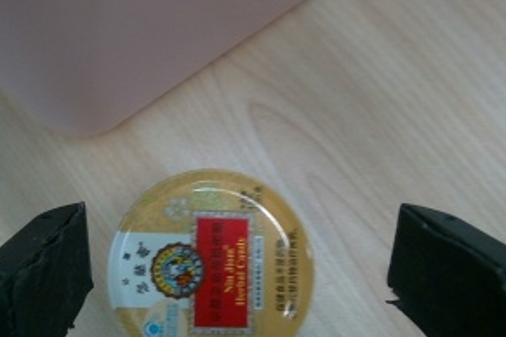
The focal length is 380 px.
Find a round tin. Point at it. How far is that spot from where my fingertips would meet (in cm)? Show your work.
Where the fingertips would meet: pixel (236, 219), depth ≈ 11.2 cm
Round tin: pixel (213, 271), depth ≈ 12.6 cm
Forward = object depth − fingertip depth = 12.6 − 11.2 = 1.4 cm
Right of the fingertips ≈ -0.7 cm
Down from the fingertips ≈ 1.8 cm
Total distance = √(forward² + right² + down²) = √(1.4² + (-0.7)² + 1.8²) = 2.4 cm
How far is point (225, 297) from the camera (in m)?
0.125
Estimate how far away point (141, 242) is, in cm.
12.6
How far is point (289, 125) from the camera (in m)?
0.161
